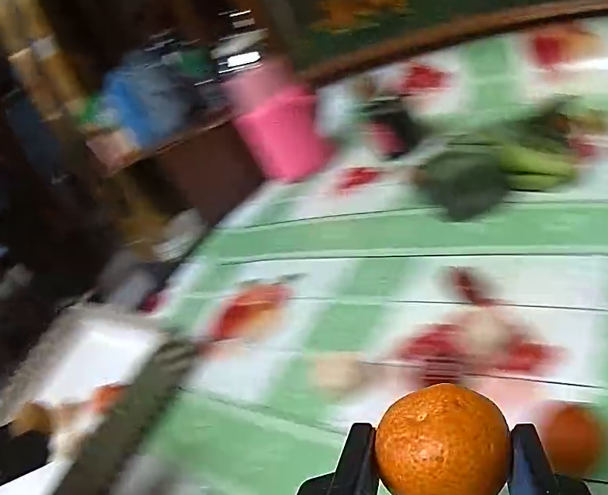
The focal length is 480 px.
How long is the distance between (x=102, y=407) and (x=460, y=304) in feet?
0.877

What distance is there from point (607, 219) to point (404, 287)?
0.144m

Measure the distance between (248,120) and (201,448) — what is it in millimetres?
381

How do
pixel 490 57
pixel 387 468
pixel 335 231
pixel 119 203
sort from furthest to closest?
pixel 119 203
pixel 490 57
pixel 335 231
pixel 387 468

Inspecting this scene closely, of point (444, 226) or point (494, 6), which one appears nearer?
point (444, 226)

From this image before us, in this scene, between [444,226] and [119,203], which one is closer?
[444,226]

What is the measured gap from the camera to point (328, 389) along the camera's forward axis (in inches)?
10.08

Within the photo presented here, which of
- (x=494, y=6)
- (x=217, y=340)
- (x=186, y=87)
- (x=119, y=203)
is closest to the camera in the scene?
(x=217, y=340)

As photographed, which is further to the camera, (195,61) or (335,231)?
(195,61)

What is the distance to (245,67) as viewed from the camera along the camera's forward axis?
525 millimetres

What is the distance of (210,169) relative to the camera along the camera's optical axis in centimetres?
169.4

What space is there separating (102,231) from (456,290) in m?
4.528

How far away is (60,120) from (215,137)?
44.13 inches

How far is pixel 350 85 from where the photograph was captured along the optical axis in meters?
0.663

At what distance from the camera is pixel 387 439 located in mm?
103

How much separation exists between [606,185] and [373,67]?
1.138 metres

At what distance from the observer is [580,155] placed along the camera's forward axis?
340 millimetres

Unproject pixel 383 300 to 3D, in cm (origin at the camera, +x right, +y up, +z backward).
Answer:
(5.3, -3.5, -31.2)

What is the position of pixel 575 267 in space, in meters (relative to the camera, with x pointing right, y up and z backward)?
(0.155, -0.009, -0.245)

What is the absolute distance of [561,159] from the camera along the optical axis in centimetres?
30.7

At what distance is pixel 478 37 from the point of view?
109.7cm

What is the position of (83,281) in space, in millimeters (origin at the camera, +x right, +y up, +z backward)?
(-1830, -208, -3642)

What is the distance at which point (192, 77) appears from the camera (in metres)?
1.672
